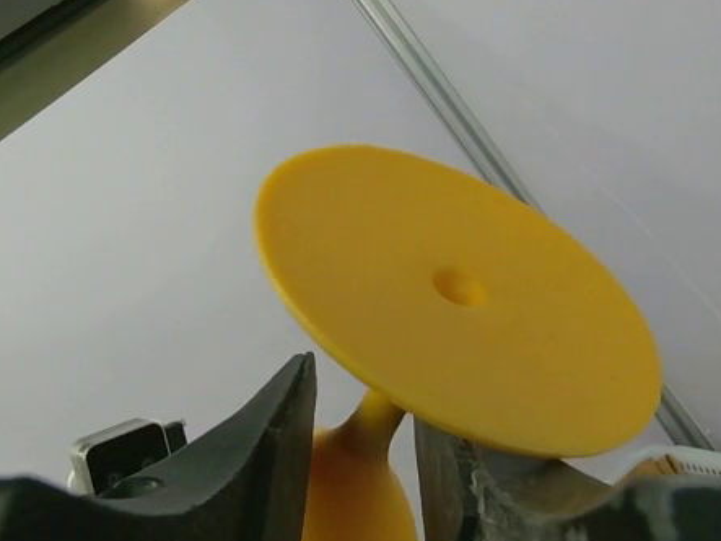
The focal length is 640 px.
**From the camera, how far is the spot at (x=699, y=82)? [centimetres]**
45.2

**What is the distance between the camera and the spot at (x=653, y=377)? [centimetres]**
9.8

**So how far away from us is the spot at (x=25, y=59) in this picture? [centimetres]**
219.4

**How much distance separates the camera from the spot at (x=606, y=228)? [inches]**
27.2

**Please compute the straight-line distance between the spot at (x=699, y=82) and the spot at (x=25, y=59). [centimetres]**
230.5

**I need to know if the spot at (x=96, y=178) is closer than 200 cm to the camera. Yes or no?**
Yes.

